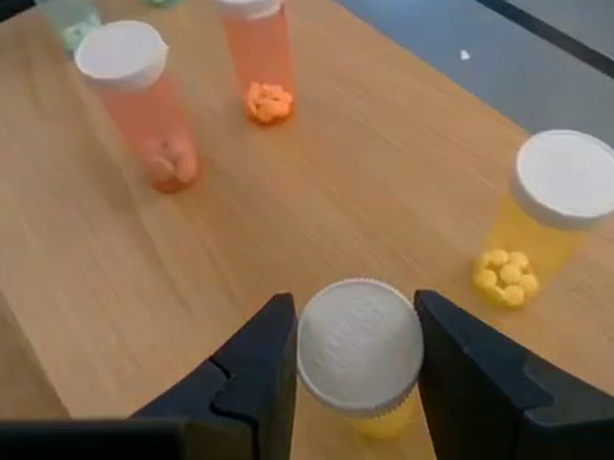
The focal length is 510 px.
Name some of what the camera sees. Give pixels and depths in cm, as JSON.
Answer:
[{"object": "yellow bottle", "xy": [358, 355], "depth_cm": 9.9}]

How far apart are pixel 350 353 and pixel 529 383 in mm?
39

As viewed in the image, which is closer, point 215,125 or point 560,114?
point 215,125

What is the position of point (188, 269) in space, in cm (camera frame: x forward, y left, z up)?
(18.3, 4.3, -1.4)

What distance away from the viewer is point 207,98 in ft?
0.75

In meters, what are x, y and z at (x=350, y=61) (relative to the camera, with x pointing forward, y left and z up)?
(0.233, -0.020, 0.078)

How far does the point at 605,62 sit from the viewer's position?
164.9 centimetres

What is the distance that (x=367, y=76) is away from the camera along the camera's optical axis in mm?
228

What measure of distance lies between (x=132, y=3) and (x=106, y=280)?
6.36 inches

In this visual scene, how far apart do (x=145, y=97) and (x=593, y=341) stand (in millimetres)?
164

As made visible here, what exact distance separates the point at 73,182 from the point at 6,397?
0.604 feet

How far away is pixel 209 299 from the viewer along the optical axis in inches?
6.96

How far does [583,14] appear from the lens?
1.77 metres

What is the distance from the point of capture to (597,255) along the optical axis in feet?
0.58

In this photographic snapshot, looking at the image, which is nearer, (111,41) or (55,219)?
(111,41)

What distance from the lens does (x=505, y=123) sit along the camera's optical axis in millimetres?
209

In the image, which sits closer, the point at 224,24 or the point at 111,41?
the point at 111,41

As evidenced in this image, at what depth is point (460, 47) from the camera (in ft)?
5.64
